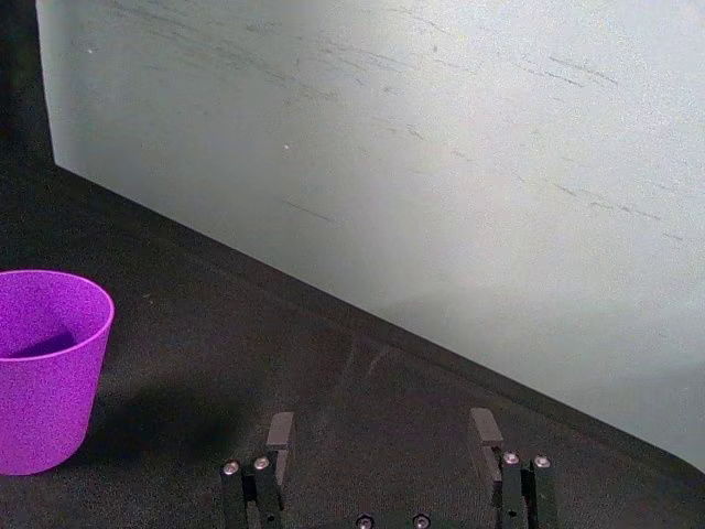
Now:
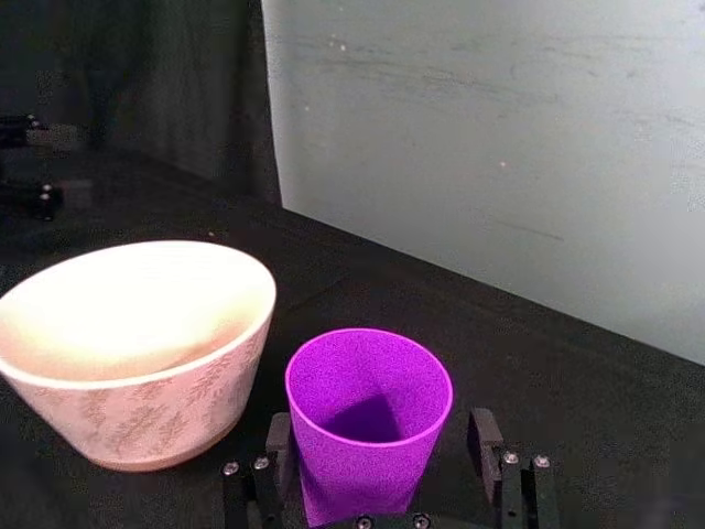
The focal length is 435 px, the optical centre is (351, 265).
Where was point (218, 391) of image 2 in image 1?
out of view
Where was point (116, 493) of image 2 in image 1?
out of view
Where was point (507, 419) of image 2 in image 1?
[223, 362]
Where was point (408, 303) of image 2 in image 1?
[156, 263]
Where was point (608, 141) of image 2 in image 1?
[368, 141]
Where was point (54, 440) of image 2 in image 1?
out of view
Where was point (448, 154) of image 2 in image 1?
[238, 130]
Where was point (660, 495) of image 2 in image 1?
[326, 411]
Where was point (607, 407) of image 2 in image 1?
[308, 351]
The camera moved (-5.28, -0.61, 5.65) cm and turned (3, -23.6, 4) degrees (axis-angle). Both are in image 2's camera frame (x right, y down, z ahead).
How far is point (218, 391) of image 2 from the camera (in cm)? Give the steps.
In image 1: out of view, so can't triangulate
Estimated depth ~ 19.9 cm
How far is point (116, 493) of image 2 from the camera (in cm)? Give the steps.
In image 1: out of view, so can't triangulate
Estimated depth ~ 21.5 cm
